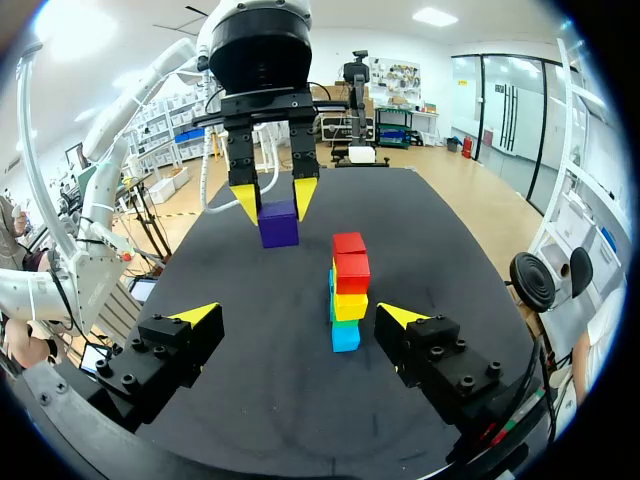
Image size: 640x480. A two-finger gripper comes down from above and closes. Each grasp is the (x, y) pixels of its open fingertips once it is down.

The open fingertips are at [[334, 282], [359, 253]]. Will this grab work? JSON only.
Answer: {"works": false, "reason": "finger_hits_object"}

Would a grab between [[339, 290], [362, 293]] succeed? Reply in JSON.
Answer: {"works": false, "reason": "too_narrow"}

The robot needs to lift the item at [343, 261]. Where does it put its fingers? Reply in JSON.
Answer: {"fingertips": [[324, 278], [374, 275]]}

